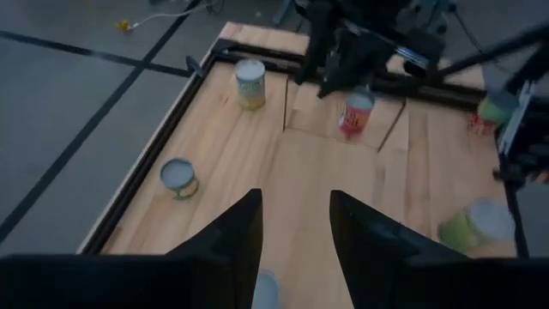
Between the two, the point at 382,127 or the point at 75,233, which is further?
the point at 75,233

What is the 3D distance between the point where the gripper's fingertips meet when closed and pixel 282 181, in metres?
0.462

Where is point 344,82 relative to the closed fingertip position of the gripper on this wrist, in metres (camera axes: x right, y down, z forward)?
(0.064, -0.100, 0.193)

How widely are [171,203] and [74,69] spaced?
2186mm

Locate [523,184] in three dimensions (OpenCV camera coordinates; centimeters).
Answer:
(51.8, 5.6, 57.5)

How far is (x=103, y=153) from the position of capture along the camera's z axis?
1665 mm

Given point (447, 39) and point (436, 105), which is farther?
point (447, 39)

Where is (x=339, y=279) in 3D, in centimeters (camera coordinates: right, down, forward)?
(10.7, 20.7, 47.0)

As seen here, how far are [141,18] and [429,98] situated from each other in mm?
2623

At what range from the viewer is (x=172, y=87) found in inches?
78.09

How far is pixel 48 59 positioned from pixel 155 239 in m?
2.446

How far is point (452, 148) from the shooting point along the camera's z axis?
2.064 feet

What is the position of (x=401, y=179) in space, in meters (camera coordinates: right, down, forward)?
(0.261, 0.047, 0.581)

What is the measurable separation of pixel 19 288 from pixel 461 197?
0.668m

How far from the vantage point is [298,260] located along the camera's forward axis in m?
0.486

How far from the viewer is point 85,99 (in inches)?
75.33

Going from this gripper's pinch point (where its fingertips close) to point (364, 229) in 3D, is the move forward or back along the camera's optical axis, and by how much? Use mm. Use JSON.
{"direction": "back", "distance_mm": 35}

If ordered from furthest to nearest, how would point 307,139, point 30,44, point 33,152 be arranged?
point 30,44, point 33,152, point 307,139

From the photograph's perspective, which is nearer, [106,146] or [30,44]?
[106,146]

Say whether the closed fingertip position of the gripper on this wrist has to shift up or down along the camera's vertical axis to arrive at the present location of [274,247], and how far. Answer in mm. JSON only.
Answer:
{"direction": "down", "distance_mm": 143}

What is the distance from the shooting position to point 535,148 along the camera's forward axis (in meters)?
0.706

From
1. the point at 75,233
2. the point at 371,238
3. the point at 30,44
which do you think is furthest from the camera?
the point at 30,44

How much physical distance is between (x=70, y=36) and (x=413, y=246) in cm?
304.8

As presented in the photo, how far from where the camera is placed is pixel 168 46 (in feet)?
7.381

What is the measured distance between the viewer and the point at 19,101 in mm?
1902

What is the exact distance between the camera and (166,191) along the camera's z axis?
1.825 ft

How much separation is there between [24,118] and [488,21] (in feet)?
12.121
